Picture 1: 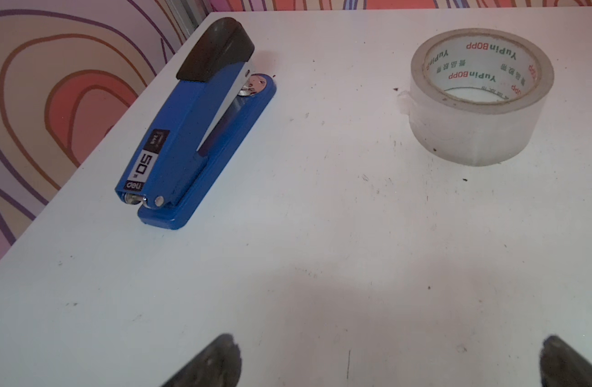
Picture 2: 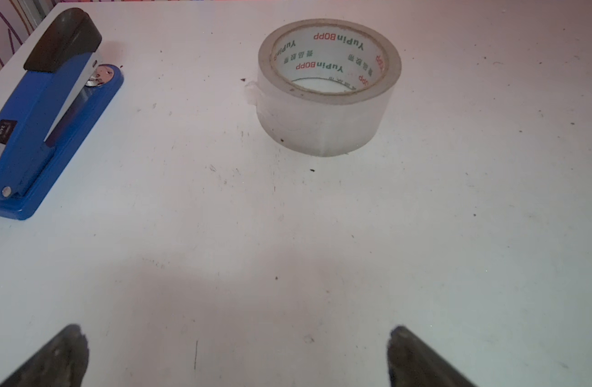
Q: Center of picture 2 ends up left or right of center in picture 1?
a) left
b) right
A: b
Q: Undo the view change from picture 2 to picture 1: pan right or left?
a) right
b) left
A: a
